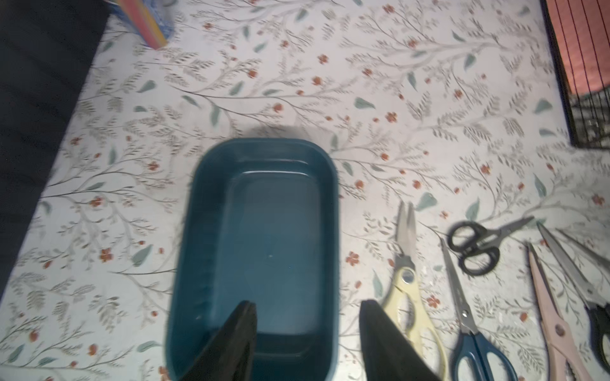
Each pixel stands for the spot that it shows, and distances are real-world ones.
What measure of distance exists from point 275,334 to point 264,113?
286mm

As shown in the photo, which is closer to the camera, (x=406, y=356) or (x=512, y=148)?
(x=406, y=356)

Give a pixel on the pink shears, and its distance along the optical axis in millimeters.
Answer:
[552,313], 243 millimeters

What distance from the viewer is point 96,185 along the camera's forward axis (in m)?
0.314

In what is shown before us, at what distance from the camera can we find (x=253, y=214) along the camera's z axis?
0.294 metres

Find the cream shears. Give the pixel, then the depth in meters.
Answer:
(407, 286), 0.255 meters

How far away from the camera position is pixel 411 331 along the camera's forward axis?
9.81 inches

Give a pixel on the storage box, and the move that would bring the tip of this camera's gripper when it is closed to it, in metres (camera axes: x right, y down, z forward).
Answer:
[208, 246], offset (-0.117, 0.015, 0.166)

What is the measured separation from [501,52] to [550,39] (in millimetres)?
81

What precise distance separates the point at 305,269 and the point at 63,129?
1.419 ft

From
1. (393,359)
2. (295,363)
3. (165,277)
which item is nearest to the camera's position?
(393,359)

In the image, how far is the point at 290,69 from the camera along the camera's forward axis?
347mm

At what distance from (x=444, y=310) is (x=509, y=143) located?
0.235 meters

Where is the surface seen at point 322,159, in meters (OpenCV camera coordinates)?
(0.021, -0.033, 0.248)

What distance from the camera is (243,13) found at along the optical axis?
38.0 centimetres

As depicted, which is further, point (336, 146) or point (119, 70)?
point (119, 70)

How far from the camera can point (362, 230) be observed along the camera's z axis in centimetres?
28.2

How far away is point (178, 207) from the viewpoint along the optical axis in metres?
0.302

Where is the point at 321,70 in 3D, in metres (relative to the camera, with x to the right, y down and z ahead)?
(0.028, -0.181, 0.344)

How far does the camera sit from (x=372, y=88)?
1.086 ft

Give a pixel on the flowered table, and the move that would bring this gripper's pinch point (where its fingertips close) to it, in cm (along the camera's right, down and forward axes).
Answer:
(297,83), offset (-1.1, -21.0, 24.5)
